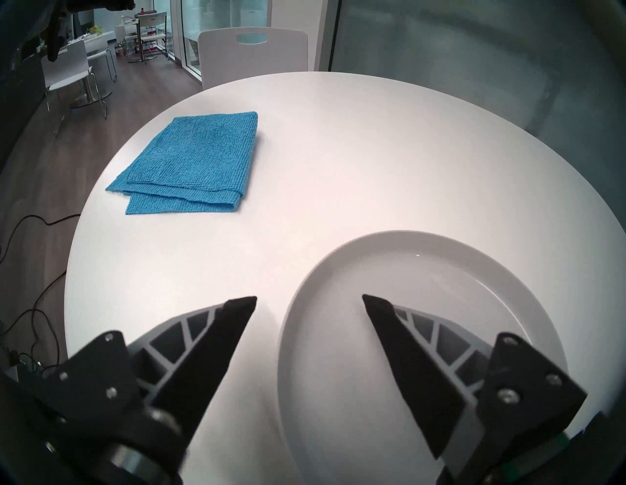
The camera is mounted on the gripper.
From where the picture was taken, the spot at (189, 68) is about 2.962m away.
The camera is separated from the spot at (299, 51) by 0.902m.
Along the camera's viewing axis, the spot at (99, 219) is 0.175m out.
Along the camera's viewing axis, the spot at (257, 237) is 0.183m out.
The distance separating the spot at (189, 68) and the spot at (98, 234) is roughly 3.957m.
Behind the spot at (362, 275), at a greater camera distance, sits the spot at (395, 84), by 0.399m.
